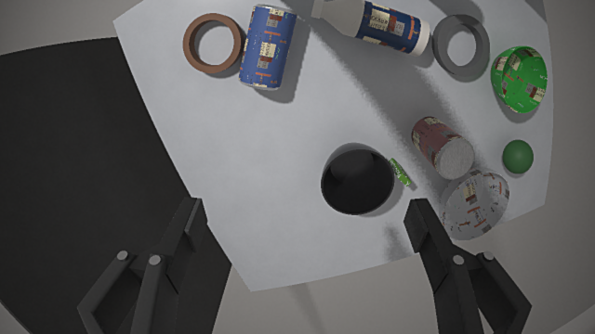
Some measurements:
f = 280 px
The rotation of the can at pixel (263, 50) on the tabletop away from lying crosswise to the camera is 77°.
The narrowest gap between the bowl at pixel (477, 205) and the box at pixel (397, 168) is 90 mm.
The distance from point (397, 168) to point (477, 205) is 250 mm.
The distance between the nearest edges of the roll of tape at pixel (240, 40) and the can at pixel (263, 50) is 10 mm.
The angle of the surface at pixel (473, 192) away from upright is 90°.
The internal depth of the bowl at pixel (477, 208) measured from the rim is 59 mm.
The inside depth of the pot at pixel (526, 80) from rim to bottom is 54 mm.
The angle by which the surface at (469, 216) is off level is 44°.
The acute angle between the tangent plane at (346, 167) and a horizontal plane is 0°.
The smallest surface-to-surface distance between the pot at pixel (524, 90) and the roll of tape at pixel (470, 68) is 18 mm.
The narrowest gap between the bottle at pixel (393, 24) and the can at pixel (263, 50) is 20 mm.
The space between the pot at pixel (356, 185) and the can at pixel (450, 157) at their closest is 59 mm.
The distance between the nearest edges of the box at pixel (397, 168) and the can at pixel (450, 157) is 45 mm.
